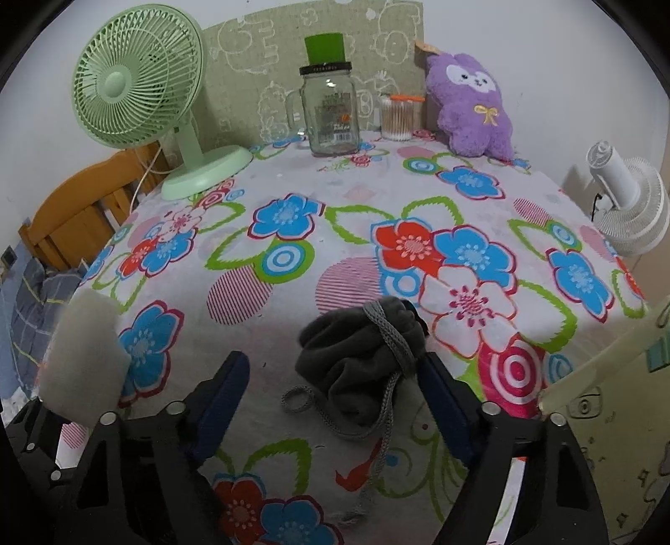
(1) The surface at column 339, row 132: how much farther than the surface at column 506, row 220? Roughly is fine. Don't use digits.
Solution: ten centimetres
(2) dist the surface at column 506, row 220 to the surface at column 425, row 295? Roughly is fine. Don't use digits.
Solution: fourteen centimetres
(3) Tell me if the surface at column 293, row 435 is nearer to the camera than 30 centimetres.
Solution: yes
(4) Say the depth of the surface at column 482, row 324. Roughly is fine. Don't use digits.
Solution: fourteen centimetres
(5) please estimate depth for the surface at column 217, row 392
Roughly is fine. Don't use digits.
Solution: eight centimetres
